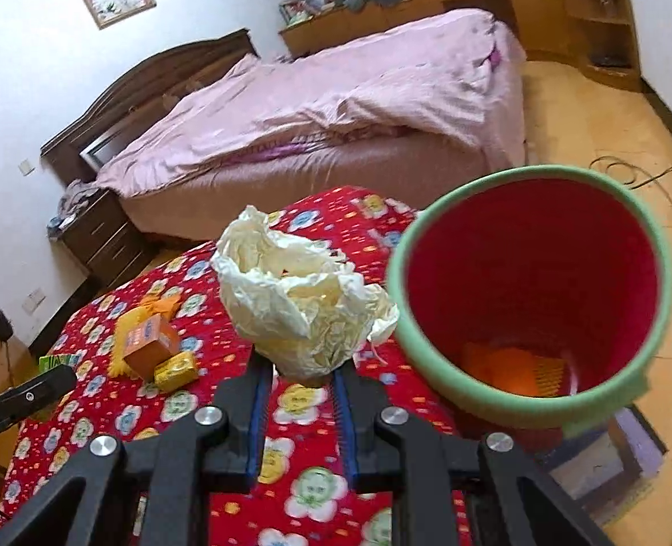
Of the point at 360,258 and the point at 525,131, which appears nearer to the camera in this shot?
the point at 360,258

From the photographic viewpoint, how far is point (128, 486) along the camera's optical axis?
57mm

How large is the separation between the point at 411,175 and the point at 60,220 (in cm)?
192.8

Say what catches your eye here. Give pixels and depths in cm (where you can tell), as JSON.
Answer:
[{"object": "counter", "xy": [308, 493], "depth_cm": 19.4}, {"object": "red bin", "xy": [531, 287], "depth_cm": 38.4}, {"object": "crumpled wrapper", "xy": [302, 304]}]

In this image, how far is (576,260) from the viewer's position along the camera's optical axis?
321 mm

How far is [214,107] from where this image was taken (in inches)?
76.85

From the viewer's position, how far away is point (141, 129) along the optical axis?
6.458 feet

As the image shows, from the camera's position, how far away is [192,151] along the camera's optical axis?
1327 mm

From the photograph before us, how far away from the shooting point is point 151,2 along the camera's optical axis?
1853mm

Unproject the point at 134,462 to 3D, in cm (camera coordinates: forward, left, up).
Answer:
(6.2, 4.4, -4.4)

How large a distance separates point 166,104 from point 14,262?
1.508 metres

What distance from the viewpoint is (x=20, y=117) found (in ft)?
4.328

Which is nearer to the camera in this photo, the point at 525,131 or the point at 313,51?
the point at 525,131

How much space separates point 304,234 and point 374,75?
903 millimetres

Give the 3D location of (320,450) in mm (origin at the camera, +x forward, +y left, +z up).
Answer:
(215, 8, -119)

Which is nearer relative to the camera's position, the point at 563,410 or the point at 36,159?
the point at 563,410

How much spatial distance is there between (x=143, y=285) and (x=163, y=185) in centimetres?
104.8

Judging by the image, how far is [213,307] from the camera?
1.245 ft
